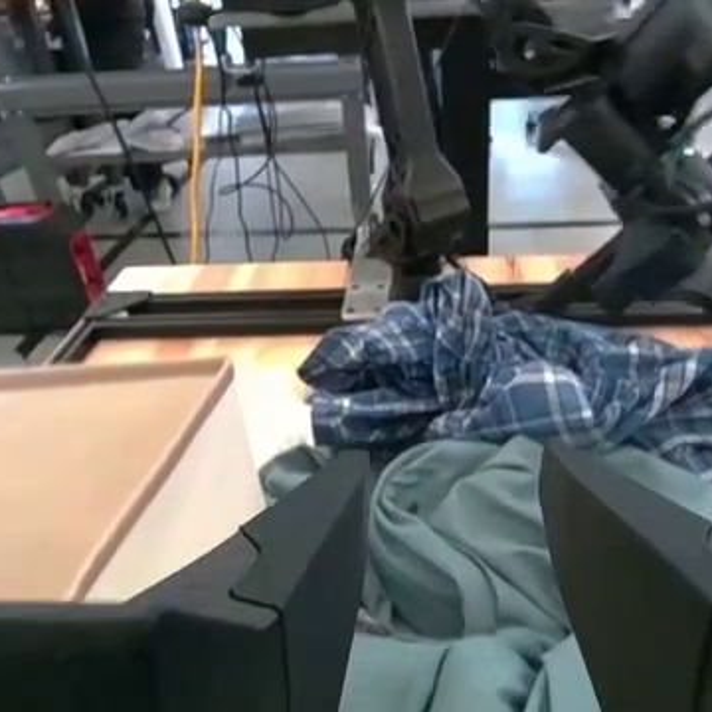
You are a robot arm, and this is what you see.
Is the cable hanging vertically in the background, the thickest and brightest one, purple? No, that cable is yellow-orange.
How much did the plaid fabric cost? The photo cannot show that.
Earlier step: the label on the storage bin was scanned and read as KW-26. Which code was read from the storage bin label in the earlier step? The code read from the storage bin label was KW-26.
What's the straight-line gap from fingertip to the teal-grey shirt seen at (461, 576)? ~25.4 cm
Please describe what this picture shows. Two dark gripper jaws are positioned over crumpled fabric on a wooden work surface, with a tan box-like object to the left and dark robotic equipment and cables behind.
